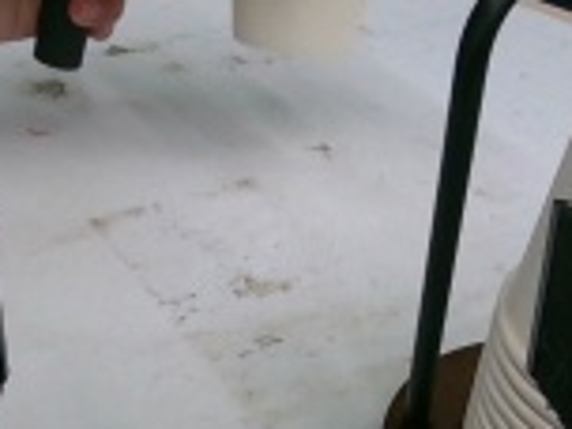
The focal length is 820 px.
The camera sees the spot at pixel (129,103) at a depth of 16.8 inches.
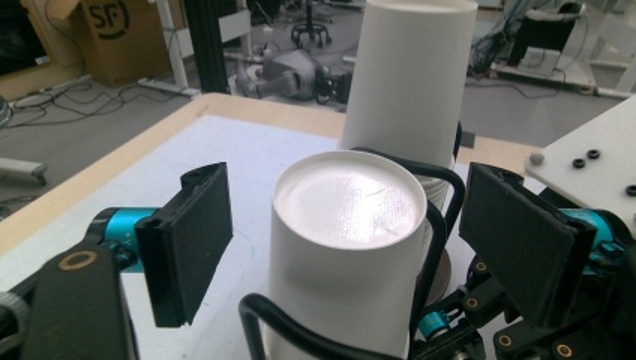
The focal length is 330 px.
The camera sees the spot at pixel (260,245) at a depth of 11.6 inches.
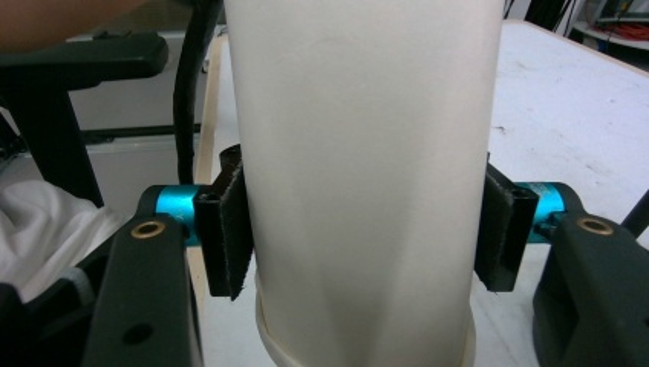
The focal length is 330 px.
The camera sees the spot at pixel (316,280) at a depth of 3.0 inches.
